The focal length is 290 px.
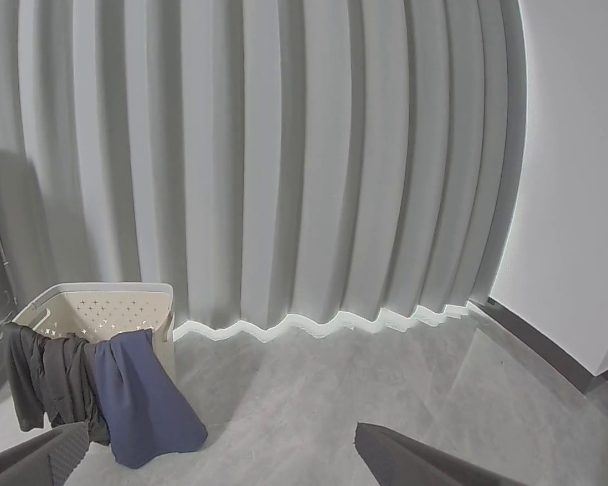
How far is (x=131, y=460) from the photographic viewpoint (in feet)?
1.498

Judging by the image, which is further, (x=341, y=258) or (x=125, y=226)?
(x=341, y=258)

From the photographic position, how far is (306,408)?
0.777m

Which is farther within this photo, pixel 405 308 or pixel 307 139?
pixel 405 308

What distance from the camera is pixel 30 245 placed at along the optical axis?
0.771m

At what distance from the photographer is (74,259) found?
2.794 feet

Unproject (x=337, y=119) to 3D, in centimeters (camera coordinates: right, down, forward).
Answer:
(12.9, -42.6, 100.7)

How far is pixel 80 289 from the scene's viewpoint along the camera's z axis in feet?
2.064

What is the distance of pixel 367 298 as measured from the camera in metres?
1.250

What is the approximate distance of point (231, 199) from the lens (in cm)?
98.5

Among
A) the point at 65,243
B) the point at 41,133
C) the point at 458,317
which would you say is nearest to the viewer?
the point at 41,133

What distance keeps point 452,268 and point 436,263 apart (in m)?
0.082

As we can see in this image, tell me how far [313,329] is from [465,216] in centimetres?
83.8

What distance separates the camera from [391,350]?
1120mm

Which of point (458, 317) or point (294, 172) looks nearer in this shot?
point (294, 172)

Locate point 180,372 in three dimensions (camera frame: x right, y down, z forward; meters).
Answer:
(-0.391, 0.429, 0.831)

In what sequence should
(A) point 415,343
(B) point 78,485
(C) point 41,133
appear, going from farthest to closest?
(A) point 415,343, (C) point 41,133, (B) point 78,485

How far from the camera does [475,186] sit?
1.245m

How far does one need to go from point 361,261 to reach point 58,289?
109.8 cm

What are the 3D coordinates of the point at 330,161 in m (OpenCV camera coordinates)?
(0.101, -0.286, 1.046)

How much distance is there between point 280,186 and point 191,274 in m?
0.467

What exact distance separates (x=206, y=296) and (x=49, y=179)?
73.2 cm

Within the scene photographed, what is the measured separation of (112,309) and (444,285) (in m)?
1.385
